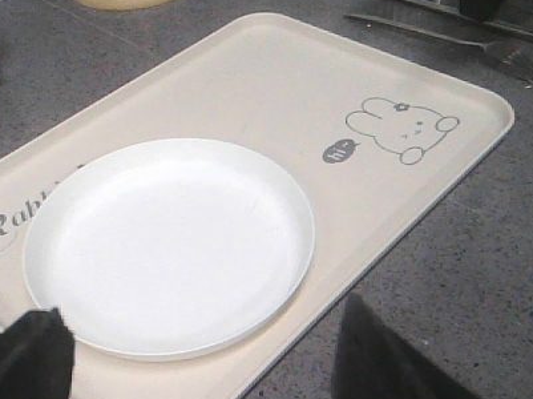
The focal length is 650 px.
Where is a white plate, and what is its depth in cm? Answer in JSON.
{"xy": [173, 244], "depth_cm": 42.6}
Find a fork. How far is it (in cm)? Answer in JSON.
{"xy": [504, 52], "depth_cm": 55.3}
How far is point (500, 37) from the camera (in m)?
0.570
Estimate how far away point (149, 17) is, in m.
0.658
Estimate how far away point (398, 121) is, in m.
0.499
